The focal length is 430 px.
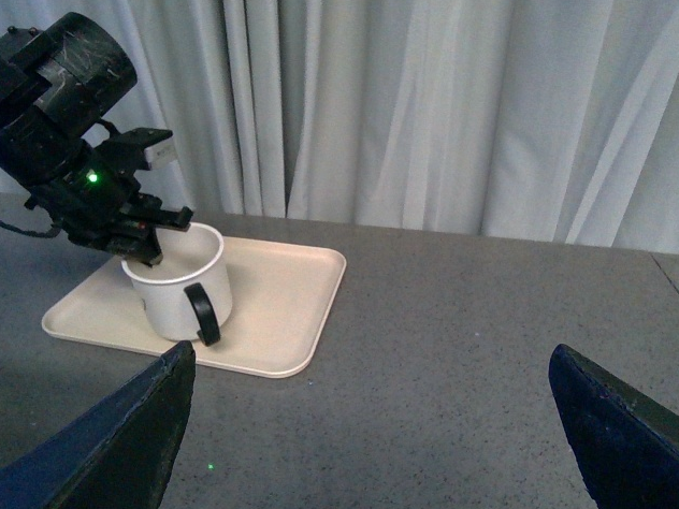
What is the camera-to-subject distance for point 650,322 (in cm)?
46.5

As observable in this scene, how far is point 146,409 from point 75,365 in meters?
0.416

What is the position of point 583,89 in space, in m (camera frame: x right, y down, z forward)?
(0.267, -0.180, 0.467)

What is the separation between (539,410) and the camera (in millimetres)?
368

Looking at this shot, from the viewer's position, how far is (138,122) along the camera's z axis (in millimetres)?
652

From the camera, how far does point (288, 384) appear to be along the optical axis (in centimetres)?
39.4

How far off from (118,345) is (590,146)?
575mm

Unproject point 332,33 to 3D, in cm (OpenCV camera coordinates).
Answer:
(-0.9, -27.4, 53.1)

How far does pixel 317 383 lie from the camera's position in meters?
0.395

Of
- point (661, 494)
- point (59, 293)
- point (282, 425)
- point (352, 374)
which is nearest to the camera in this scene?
point (661, 494)

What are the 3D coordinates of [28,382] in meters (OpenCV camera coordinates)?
(-0.295, 0.122, 0.399)

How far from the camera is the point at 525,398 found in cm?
37.8

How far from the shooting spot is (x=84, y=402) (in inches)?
14.93

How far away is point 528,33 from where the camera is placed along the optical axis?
471 millimetres

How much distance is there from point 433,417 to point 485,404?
49mm

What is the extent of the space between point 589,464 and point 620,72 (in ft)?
1.681

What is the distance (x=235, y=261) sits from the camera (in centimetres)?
57.7

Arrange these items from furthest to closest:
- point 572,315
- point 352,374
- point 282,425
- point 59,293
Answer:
point 59,293 > point 572,315 > point 352,374 > point 282,425

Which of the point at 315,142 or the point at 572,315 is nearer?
the point at 572,315

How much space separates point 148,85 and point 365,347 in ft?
1.554

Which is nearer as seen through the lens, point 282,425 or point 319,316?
point 282,425

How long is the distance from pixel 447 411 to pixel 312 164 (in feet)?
1.313

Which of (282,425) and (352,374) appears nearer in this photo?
(282,425)
